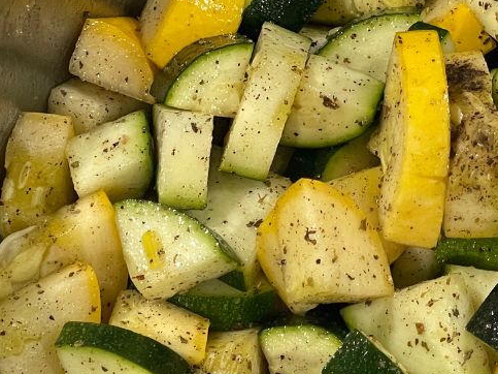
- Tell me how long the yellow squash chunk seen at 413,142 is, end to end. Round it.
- about 0.05m
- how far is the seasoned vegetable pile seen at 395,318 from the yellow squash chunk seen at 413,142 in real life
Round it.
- about 0.04m
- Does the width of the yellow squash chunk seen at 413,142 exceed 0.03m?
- no
